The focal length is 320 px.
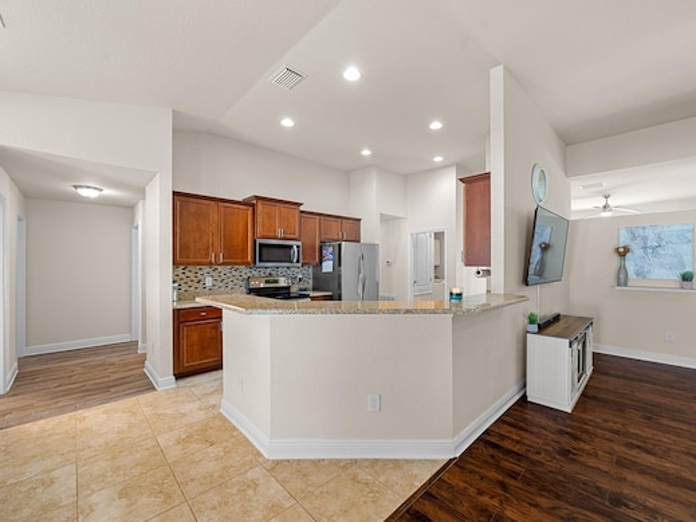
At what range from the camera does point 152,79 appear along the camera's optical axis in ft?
10.3

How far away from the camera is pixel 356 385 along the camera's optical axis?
2.27 meters

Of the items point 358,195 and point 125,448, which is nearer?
point 125,448

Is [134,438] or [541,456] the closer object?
[541,456]

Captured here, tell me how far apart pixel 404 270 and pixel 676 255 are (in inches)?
159

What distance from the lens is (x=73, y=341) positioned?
553 cm

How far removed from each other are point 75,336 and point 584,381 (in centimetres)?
739

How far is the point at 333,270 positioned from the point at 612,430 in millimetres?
4098

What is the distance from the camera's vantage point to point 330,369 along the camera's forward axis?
2.28 metres

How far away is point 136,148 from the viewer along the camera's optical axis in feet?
11.9

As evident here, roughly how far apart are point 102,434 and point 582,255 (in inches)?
246

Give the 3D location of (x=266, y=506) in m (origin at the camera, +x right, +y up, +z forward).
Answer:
(-0.45, -1.38, 1.85)

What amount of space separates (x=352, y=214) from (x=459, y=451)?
16.1 ft

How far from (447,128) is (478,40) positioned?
5.56 feet

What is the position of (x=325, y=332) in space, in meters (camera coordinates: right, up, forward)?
(-0.15, -0.50, 2.28)

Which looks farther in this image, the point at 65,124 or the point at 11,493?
the point at 65,124

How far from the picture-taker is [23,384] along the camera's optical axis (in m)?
3.98

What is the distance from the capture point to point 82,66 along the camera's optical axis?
2843mm

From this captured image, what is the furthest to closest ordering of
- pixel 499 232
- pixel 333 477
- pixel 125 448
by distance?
pixel 499 232 → pixel 125 448 → pixel 333 477

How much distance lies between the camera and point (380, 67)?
2987 mm

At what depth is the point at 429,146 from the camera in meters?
5.00

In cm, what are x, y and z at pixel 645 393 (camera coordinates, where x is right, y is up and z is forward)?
(308, -137, 316)

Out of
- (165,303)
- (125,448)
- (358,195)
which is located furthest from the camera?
(358,195)
